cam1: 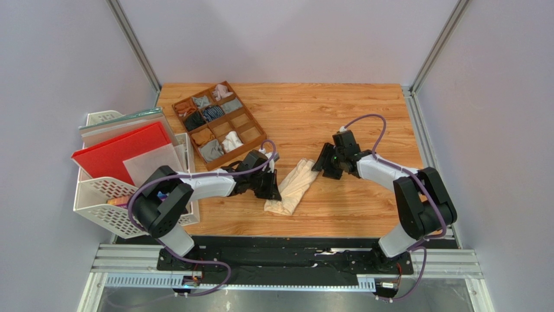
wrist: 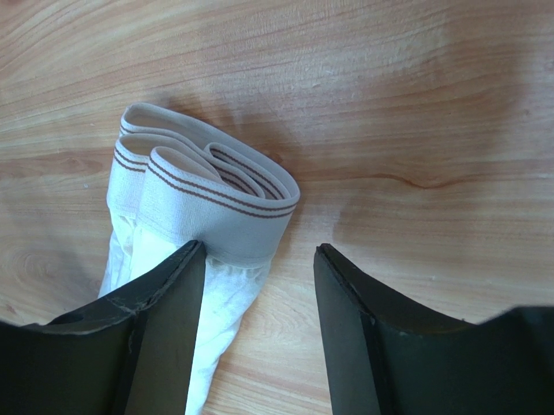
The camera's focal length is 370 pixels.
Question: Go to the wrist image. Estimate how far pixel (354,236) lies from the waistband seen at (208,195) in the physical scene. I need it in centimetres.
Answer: About 6.2 centimeters apart.

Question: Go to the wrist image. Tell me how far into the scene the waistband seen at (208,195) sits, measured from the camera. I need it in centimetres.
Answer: 13.4 centimeters.

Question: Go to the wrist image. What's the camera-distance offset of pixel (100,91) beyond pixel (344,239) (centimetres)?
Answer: Roughly 2.7 centimeters farther from the camera.

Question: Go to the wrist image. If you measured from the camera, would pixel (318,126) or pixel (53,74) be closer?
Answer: Pixel (318,126), by the look of it.

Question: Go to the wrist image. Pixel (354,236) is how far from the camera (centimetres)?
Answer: Roughly 15.4 centimeters from the viewpoint.

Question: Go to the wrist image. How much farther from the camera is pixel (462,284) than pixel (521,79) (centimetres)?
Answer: Close to 3.4 centimeters.

